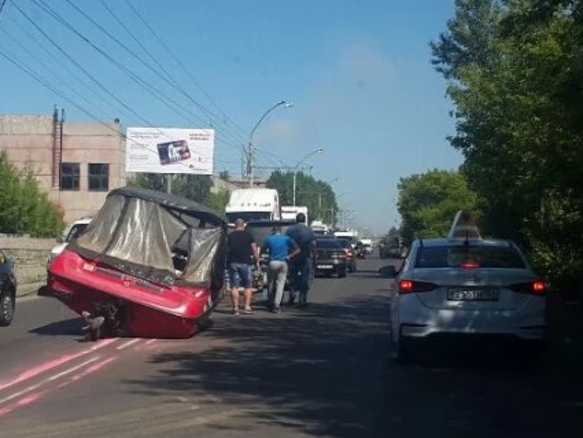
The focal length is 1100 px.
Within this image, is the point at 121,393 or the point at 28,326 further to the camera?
the point at 28,326

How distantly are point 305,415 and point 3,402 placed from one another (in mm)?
2775

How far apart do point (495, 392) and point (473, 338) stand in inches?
55.0

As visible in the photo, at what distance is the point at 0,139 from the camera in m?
71.1

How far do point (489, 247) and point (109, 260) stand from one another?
5.45m

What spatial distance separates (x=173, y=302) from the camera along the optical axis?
15470 mm

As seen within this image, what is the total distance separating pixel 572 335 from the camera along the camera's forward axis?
56.3 ft

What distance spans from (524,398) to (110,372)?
4.47 m

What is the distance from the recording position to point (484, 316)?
12.2 metres

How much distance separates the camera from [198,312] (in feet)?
51.7

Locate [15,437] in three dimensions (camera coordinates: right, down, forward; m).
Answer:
(-2.11, 1.67, 8.26)

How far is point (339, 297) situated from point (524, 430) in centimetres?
1769

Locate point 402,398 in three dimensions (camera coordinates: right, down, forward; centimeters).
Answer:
(104, 169, 1035)

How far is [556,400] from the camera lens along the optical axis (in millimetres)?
10453

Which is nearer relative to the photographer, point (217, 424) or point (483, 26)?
point (217, 424)

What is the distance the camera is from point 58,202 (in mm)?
70278

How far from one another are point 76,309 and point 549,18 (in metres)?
13.1

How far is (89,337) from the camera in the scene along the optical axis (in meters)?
15.5

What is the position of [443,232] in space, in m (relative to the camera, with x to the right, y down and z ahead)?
(7.85, 0.72, 57.45)

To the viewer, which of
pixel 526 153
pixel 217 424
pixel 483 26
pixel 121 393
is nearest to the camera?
pixel 217 424

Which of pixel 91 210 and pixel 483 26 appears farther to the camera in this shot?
pixel 91 210

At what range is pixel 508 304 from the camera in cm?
1224

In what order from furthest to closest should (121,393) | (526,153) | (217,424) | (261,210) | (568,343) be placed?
(261,210), (526,153), (568,343), (121,393), (217,424)
